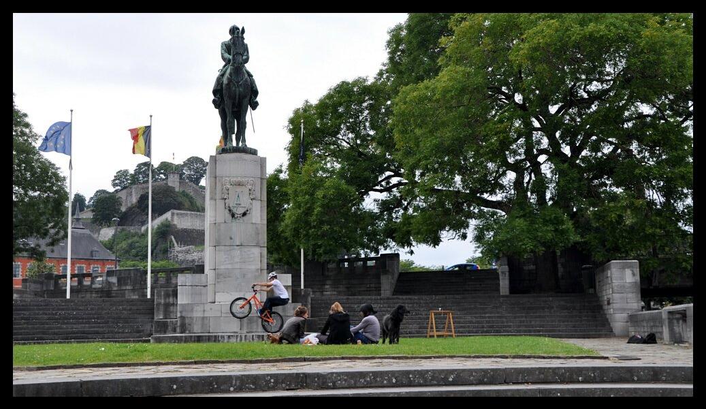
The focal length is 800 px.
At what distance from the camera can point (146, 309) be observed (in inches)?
1084

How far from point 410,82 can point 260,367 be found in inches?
1060

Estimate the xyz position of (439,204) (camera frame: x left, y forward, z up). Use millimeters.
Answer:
(-3330, 31000, 13)

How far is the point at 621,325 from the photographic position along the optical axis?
83.3 ft

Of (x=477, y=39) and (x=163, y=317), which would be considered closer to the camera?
(x=163, y=317)

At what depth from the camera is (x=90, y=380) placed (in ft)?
27.9

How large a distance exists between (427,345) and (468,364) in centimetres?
483

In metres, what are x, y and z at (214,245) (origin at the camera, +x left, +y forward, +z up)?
(3.70, 21.44, -1.10)

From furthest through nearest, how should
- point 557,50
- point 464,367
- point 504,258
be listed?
point 504,258 > point 557,50 > point 464,367

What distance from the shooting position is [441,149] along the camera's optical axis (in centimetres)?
3002

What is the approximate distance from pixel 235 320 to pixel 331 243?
44.8ft

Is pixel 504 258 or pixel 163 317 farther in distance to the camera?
pixel 504 258

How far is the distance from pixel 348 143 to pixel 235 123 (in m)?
17.2

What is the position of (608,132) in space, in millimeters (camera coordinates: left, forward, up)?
(-8929, 28078, 2505)

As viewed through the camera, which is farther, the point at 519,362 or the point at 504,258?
the point at 504,258

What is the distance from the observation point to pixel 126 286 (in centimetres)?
4119

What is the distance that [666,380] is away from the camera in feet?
31.8

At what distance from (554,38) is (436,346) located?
15434 mm

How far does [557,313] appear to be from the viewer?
27625 millimetres

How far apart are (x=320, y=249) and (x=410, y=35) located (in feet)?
35.3

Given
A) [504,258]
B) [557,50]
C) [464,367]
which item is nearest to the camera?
[464,367]

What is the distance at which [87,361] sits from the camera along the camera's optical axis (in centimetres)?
1162

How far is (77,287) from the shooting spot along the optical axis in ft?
139
